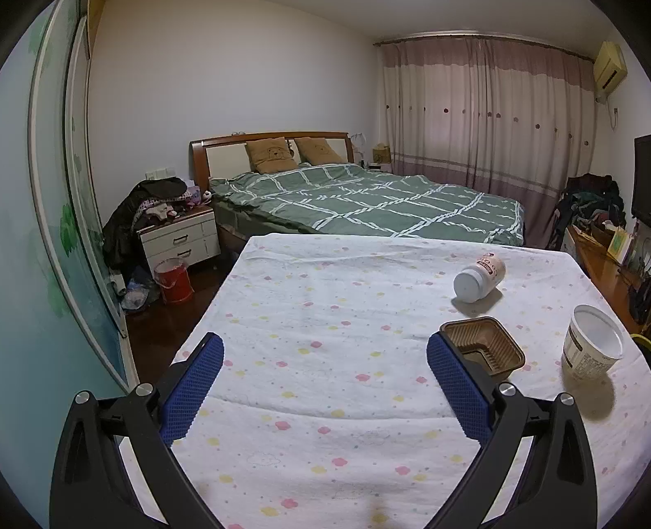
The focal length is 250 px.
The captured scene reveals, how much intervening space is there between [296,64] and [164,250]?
2.28m

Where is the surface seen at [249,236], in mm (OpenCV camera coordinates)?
(-445, -167, 1443)

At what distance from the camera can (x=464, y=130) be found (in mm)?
2380

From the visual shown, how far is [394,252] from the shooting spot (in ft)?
1.21

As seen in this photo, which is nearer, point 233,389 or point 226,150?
point 233,389

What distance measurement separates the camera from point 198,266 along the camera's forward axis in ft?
5.97

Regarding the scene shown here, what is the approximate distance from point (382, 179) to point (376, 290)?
2.10 meters

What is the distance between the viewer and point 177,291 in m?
1.45

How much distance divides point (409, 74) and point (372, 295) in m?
3.56

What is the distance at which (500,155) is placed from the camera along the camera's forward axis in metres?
2.17

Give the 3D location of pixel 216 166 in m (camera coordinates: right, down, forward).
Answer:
(-0.916, -0.834, 1.892)

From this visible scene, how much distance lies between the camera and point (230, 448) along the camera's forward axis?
0.432 feet

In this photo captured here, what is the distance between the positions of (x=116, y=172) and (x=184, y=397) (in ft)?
7.07

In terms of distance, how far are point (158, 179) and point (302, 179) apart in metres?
1.19

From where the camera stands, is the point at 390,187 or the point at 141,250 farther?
the point at 390,187

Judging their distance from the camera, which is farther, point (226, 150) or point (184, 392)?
point (226, 150)

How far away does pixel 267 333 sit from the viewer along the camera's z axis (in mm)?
241

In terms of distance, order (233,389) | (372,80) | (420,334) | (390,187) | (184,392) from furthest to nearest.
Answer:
(372,80) → (390,187) → (420,334) → (233,389) → (184,392)

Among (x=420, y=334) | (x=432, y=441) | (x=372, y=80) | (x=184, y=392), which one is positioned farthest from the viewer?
(x=372, y=80)

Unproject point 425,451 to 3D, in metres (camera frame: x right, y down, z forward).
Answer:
(0.068, 0.126, 0.127)

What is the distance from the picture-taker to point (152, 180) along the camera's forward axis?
1.43 m

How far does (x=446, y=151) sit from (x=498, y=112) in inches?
35.08

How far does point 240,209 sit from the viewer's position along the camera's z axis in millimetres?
1500
